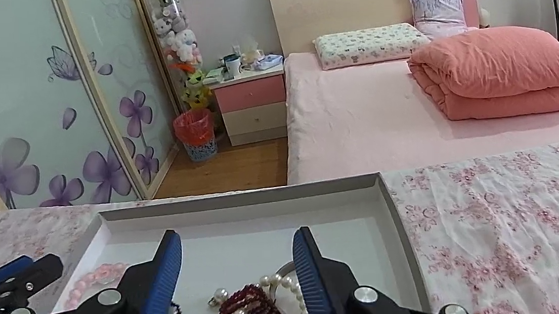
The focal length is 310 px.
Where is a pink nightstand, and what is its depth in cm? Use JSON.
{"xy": [251, 99], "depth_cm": 190.7}
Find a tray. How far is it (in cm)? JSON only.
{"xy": [237, 239], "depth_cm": 30.5}
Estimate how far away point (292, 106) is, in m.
1.339
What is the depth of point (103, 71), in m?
1.531
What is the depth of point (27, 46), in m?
1.045
